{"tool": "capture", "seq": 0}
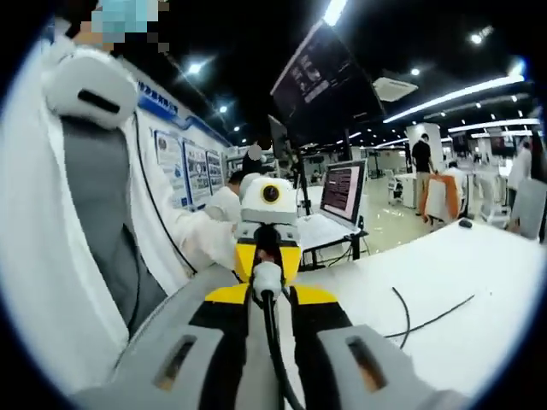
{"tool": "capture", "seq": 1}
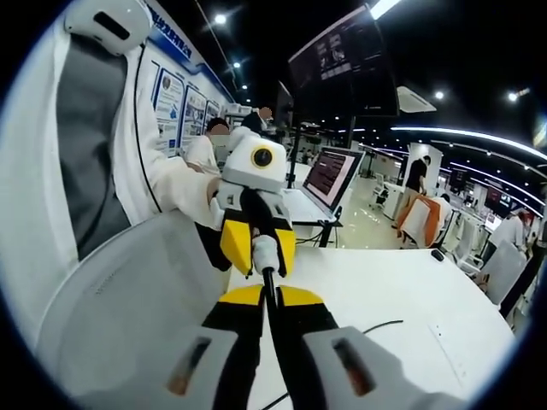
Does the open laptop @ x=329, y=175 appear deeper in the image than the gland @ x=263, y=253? Yes.
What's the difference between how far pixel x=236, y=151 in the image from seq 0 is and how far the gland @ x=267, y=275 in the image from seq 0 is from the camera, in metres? 4.7
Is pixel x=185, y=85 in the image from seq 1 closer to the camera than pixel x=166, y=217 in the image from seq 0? No.
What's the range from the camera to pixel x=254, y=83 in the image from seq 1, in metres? 3.9
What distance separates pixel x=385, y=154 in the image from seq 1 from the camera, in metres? 4.6
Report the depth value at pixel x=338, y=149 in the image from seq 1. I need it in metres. 0.7
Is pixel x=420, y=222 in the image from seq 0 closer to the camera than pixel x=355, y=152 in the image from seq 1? No.
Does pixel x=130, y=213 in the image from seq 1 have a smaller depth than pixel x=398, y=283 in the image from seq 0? Yes.
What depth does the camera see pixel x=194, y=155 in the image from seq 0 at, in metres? 2.9
